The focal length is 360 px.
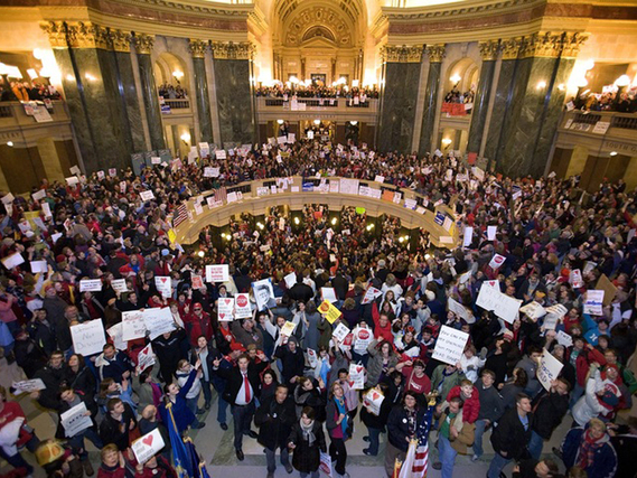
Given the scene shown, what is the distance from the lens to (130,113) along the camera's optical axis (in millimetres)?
20172

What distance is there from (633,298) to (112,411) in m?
10.2

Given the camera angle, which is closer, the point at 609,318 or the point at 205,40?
the point at 609,318

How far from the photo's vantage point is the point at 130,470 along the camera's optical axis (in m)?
4.47

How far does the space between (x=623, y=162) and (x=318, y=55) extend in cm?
3216

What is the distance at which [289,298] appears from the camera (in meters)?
8.42

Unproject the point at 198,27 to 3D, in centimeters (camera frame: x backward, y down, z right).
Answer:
(-2263, -1330, -753)

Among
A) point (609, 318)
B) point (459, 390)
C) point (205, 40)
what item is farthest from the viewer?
point (205, 40)

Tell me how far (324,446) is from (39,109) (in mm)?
19061

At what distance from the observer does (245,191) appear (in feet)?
68.1

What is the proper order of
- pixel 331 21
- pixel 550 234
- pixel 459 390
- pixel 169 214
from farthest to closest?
pixel 331 21 → pixel 169 214 → pixel 550 234 → pixel 459 390

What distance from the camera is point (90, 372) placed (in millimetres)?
5632

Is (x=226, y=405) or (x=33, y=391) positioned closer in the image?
(x=33, y=391)

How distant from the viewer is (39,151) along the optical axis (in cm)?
1840

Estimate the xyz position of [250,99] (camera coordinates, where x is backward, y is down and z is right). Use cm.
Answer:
(-2501, -972, -474)

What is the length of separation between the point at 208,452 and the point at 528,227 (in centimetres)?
1191

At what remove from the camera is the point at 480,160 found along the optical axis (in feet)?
71.1

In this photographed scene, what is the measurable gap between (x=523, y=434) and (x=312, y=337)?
3.82m

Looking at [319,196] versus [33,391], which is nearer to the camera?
[33,391]

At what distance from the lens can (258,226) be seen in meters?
19.7

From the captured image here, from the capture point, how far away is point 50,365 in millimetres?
5420

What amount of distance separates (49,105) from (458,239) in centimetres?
1946

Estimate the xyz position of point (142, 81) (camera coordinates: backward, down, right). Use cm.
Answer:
(-2077, -911, -1014)
